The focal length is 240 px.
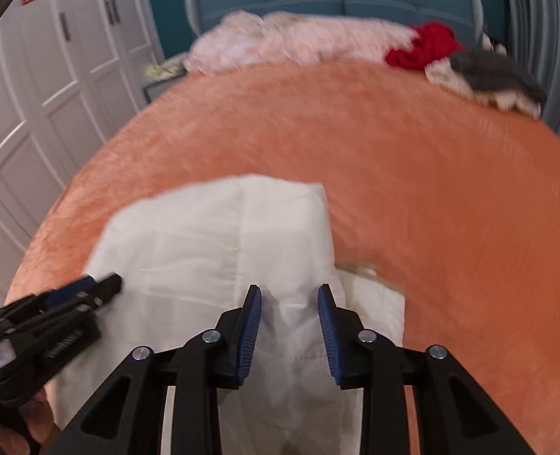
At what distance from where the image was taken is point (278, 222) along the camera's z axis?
0.154 metres

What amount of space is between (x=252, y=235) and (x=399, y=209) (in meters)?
0.215

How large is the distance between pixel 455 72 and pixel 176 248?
3.185ft

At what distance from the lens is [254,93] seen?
63.3 centimetres

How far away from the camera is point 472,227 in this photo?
0.792ft

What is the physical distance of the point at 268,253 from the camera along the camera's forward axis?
141mm

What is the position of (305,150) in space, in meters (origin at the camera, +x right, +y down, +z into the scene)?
(0.043, -0.129, 0.388)

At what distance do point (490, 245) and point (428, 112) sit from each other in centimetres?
40.3

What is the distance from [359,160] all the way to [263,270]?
0.943 feet

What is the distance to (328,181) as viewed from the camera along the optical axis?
1.083 feet

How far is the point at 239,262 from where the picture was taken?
141 millimetres

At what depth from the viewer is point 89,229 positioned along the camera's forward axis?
34.8 centimetres

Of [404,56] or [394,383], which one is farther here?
[404,56]

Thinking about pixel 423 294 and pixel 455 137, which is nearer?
pixel 423 294

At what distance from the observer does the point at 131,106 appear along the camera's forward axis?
50.40 inches

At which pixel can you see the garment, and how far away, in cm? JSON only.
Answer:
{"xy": [211, 241], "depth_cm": 15.4}

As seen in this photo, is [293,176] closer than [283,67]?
Yes

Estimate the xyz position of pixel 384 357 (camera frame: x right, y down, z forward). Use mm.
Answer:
(31, 39, 60)
